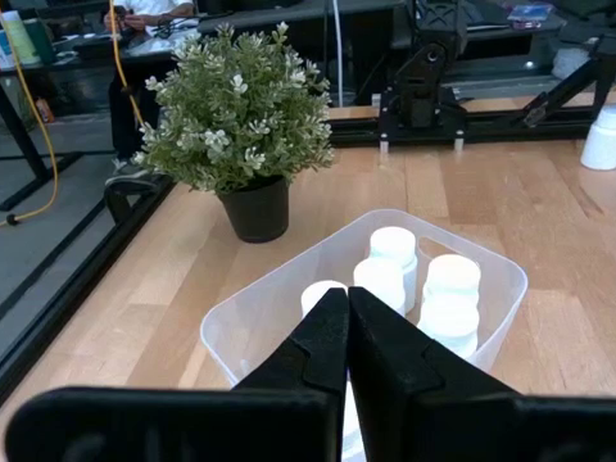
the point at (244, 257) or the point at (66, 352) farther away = the point at (244, 257)
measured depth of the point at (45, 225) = 2.140 m
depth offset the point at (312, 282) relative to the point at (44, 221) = -1.822 m
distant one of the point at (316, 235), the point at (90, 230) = the point at (90, 230)
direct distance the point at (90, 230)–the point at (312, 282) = 2.011 m
